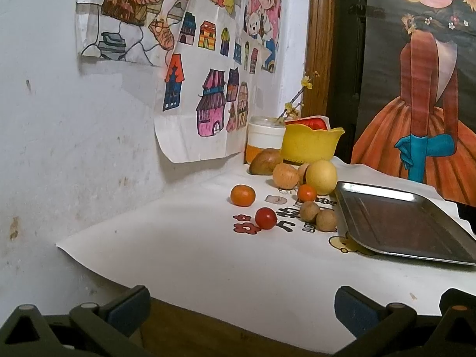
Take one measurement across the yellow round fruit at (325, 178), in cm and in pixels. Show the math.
Real size: about 5.7 cm
Edge pixels: (310, 164), (334, 187)
Size in pixels = sqrt((334 - 310)^2 + (187 - 164)^2) = 33 px
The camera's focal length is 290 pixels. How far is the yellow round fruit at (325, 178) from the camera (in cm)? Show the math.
Distance = focal length * real size / size in pixels = 290 * 5.7 / 33 = 50.1 cm
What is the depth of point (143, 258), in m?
0.237
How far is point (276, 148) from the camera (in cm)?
61.9
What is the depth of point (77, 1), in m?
0.173
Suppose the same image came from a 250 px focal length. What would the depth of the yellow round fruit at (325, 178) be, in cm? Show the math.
Distance = focal length * real size / size in pixels = 250 * 5.7 / 33 = 43.2 cm
